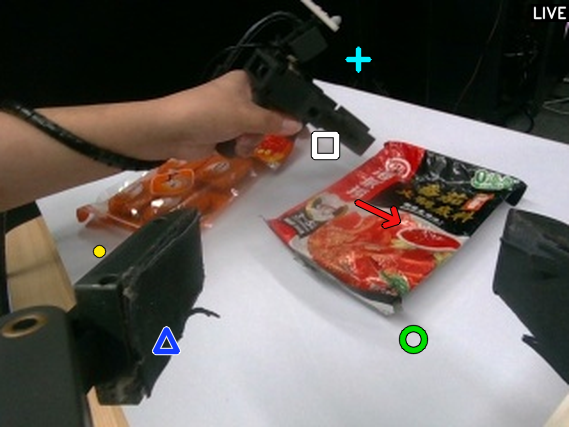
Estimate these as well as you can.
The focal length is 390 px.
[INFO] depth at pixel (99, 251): 42.3 cm
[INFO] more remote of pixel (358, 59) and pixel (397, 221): pixel (358, 59)
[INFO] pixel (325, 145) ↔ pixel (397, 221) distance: 21.8 cm
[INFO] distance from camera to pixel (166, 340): 7.7 cm
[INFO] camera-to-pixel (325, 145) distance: 51.9 cm
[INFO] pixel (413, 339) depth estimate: 26.7 cm
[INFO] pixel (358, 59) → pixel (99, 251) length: 141.5 cm
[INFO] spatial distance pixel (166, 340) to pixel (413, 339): 23.1 cm
